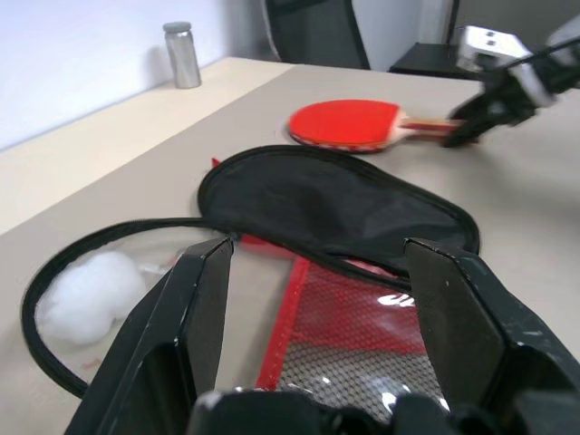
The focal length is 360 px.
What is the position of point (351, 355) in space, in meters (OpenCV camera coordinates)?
(0.036, 0.081, 0.211)

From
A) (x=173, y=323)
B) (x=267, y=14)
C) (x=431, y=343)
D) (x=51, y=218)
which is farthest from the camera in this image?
(x=267, y=14)

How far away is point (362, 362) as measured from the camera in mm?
207

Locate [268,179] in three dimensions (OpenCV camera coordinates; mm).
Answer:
(-24, -45, 408)

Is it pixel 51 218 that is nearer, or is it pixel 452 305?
pixel 452 305

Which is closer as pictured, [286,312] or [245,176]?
[286,312]

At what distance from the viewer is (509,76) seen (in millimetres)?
358

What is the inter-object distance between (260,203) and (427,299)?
29.5 cm

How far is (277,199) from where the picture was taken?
37.7cm

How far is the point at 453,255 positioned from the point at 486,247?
0.278 m

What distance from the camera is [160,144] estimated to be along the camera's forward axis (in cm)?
50.8

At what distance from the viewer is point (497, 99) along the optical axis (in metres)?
0.378

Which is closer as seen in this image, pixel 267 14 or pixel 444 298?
pixel 444 298

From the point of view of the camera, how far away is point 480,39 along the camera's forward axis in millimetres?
381

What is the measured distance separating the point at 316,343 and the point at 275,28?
832 mm

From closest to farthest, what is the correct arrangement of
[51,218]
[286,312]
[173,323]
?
[173,323], [286,312], [51,218]

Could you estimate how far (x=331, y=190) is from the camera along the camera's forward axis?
0.388 metres

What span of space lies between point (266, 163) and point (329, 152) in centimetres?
7.7

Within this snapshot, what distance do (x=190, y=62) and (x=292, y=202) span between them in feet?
1.662

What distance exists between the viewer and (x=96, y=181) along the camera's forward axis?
0.433 m

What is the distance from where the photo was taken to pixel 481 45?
0.372m

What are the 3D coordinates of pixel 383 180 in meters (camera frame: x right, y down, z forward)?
(0.104, -0.043, 0.395)

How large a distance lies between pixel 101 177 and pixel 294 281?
0.313 metres
